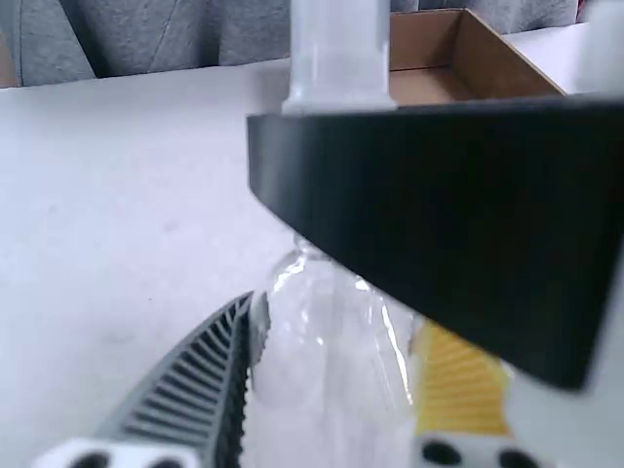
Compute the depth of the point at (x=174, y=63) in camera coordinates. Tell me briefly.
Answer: I'd estimate 44.8 centimetres.
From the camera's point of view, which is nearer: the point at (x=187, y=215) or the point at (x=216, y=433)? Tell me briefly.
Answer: The point at (x=216, y=433) is closest.
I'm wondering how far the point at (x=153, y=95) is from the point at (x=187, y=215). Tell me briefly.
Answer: Just about 19.3 centimetres.
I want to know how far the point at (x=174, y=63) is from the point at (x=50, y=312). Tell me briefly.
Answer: I'd say 30.1 centimetres.
